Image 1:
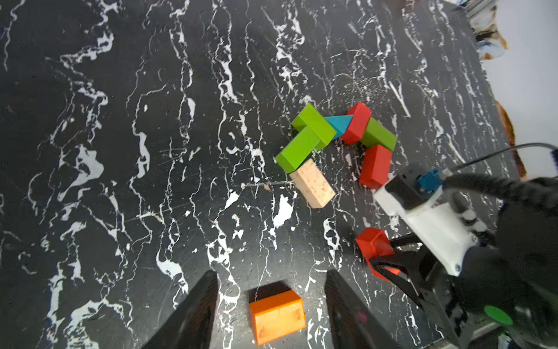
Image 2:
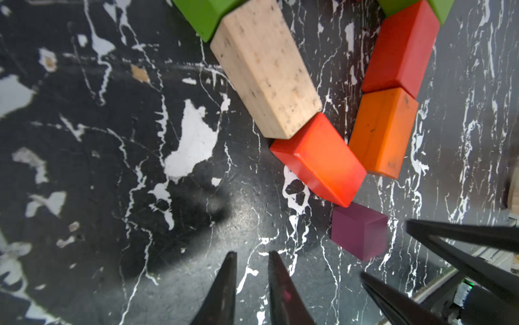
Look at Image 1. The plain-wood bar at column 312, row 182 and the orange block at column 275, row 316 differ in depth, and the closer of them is the orange block.
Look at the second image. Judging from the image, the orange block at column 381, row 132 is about 60 mm long.
